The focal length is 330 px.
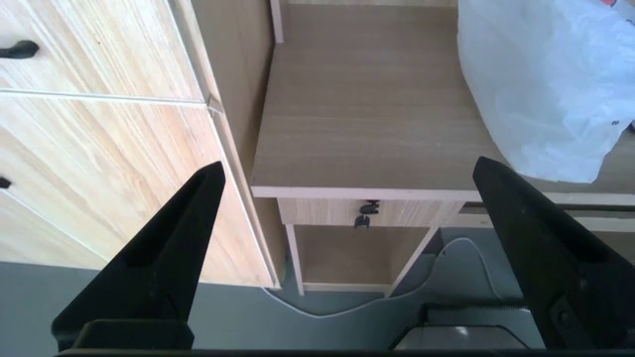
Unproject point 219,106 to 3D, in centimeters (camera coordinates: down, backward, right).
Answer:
(-9.9, -39.9, -11.5)

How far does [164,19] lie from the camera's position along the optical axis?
29.3 cm

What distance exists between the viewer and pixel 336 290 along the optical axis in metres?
1.039

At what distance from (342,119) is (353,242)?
603mm

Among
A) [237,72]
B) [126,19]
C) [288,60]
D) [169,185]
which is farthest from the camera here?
[288,60]

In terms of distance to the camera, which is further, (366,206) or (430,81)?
(430,81)

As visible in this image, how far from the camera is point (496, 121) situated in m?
0.455

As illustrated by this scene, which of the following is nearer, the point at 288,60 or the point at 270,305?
the point at 288,60

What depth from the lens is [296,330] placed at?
3.248 feet

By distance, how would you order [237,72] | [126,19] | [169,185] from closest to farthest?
[126,19] → [237,72] → [169,185]

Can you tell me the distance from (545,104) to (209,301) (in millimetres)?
1000

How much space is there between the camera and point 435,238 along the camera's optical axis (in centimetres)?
116.0

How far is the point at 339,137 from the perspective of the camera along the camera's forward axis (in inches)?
19.41

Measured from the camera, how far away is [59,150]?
18.85 inches

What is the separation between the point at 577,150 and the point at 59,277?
4.674 ft

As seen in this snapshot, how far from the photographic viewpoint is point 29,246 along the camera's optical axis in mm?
922

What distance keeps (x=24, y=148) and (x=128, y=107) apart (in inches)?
9.10

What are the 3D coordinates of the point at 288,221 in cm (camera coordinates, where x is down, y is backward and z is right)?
(5.7, -56.2, -4.5)

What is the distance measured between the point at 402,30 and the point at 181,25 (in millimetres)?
486

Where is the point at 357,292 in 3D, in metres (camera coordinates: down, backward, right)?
(0.332, -1.054, 0.137)

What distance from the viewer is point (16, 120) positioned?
1.422 feet

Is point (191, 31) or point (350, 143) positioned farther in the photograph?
point (350, 143)

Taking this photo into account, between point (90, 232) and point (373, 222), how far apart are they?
630 millimetres
